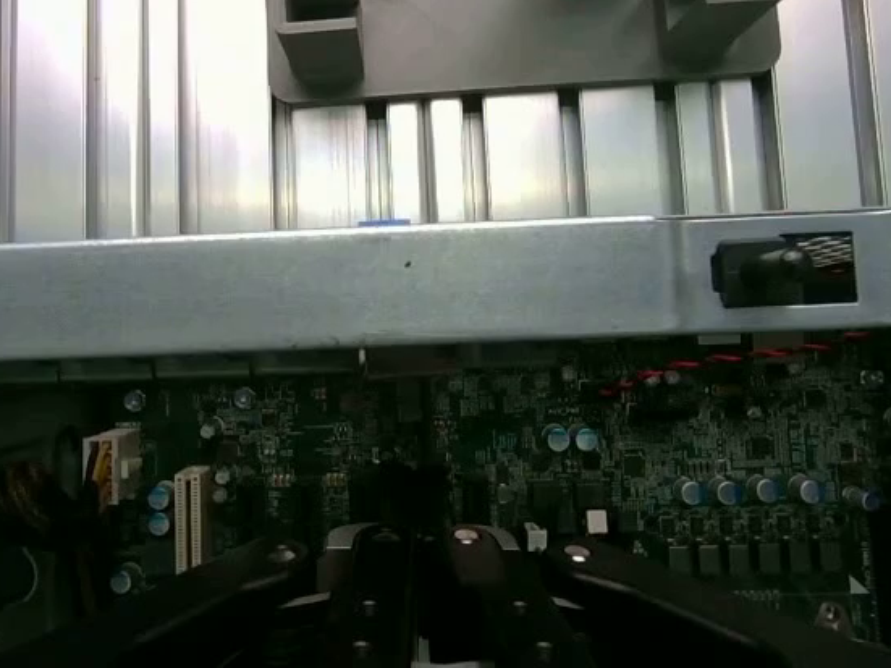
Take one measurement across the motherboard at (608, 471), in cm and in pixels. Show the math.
True span ≈ 27.2 cm
Opposite edges: (142, 443), (884, 488)
Apparent span = √((884 - 142)² + (488 - 443)²) = 743 px
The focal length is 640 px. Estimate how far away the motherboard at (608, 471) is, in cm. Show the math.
Distance from the camera = focal length × true span / apparent span = 640 × 27.2 / 743 = 23.4 cm
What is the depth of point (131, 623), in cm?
8.1
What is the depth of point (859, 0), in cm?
26.3
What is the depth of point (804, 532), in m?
0.226
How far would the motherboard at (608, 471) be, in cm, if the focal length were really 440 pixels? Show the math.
Distance from the camera = focal length × true span / apparent span = 440 × 27.2 / 743 = 16.1 cm
